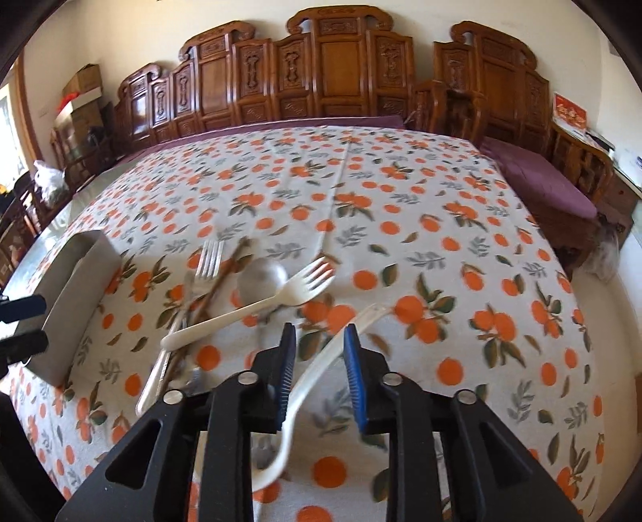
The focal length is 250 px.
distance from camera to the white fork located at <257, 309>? Roughly 185 millimeters.
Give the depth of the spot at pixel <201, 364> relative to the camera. Roughly 164 millimeters.
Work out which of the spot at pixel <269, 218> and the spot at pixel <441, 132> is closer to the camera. The spot at pixel <269, 218>.
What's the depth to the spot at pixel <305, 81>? Roughly 952 millimeters.
